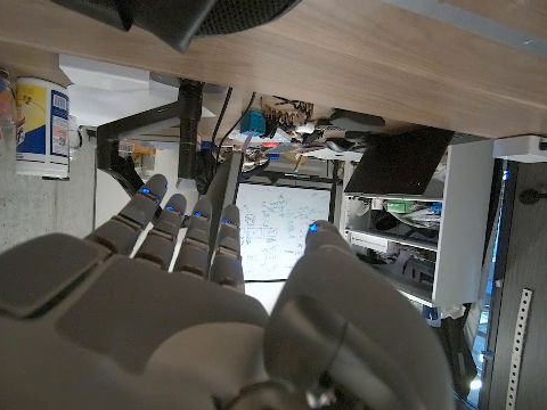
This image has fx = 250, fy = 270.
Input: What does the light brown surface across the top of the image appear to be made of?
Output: Wood or a wood-effect laminate
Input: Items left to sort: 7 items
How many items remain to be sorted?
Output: There are 7 items left to sort.
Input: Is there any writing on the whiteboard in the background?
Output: Yes, there is.
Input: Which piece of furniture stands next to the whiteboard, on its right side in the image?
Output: A white shelving unit stands to the right of the whiteboard.
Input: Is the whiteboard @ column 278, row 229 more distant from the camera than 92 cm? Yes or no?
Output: yes
